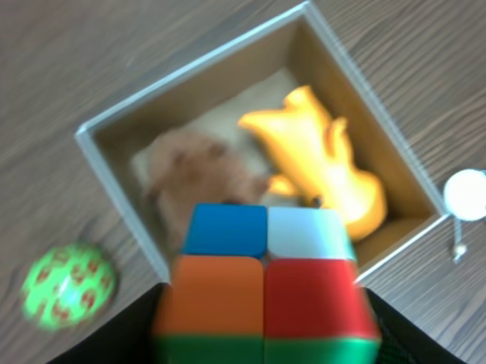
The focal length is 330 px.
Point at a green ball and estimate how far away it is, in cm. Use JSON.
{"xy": [70, 284], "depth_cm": 24.3}
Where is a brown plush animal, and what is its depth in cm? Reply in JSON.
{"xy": [199, 173], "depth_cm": 21.5}
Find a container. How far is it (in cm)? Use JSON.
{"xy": [288, 55], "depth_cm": 30.9}
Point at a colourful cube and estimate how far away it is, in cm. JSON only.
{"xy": [321, 332], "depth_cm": 6.6}
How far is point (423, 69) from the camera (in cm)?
35.2
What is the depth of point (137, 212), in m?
0.220
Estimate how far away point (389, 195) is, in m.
0.288
